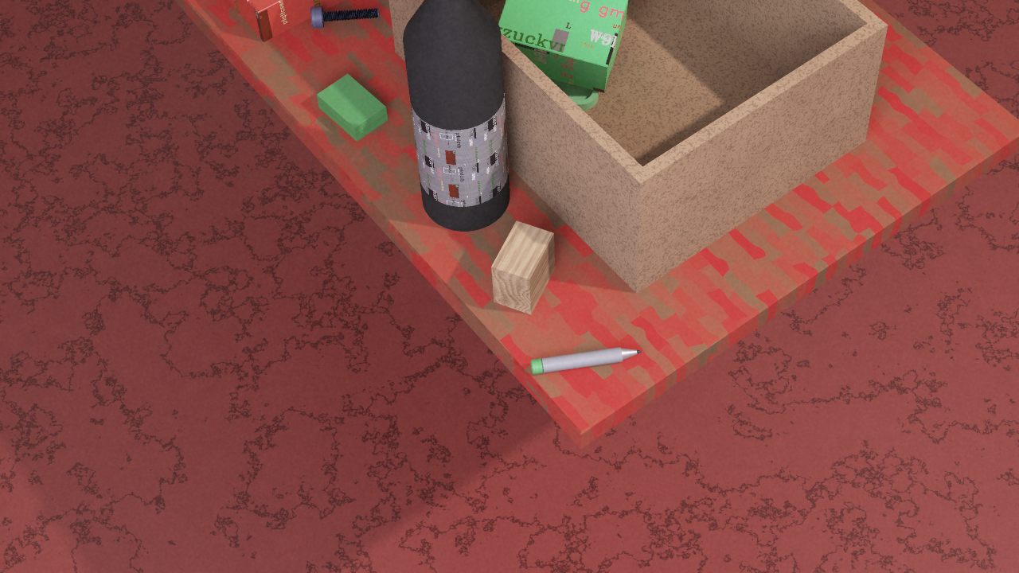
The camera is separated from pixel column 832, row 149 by 6 feet.
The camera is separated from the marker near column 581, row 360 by 6 feet.
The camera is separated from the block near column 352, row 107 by 6 feet.
